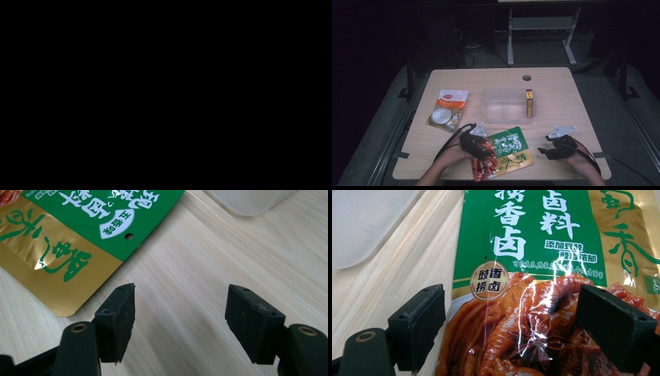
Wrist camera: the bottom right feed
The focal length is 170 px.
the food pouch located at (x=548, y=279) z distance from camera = 10.6 cm
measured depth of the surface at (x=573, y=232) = 12.2 cm
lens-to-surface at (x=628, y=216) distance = 13.5 cm
